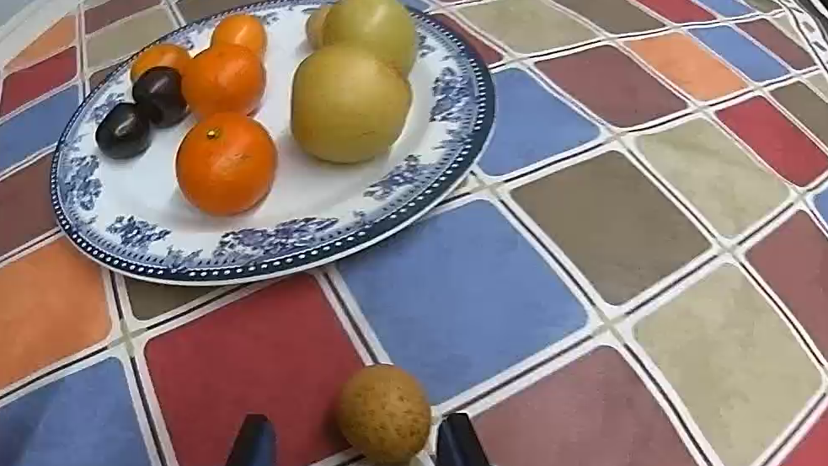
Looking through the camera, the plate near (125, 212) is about 20 cm away.
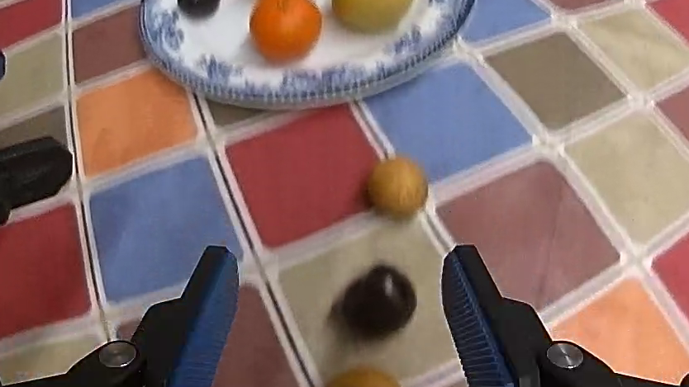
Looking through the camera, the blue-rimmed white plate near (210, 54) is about 29 cm away.
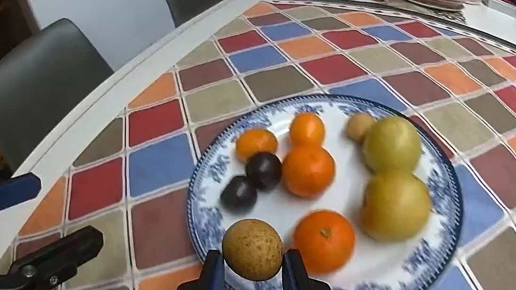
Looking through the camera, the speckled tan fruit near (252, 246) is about 11 cm away.
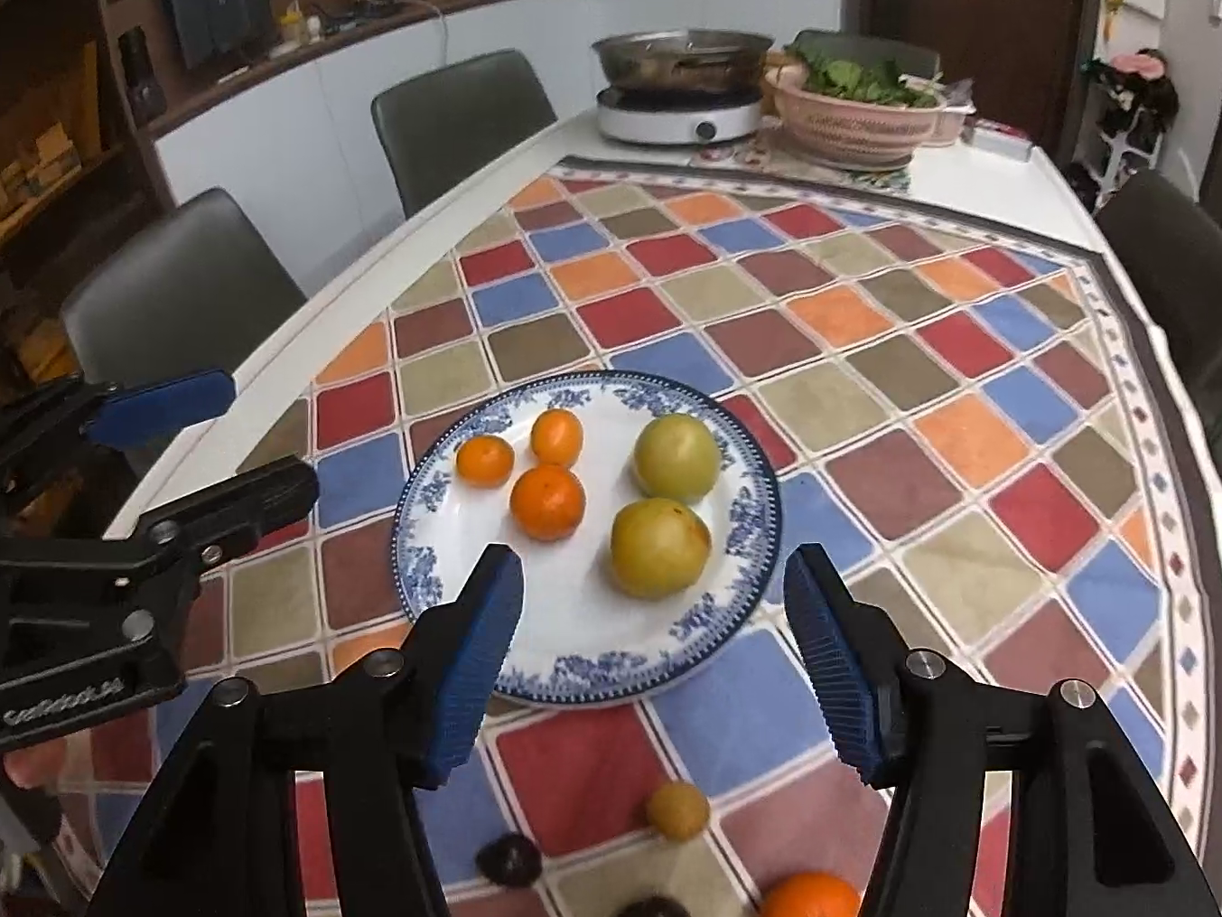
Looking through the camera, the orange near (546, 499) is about 28 cm away.
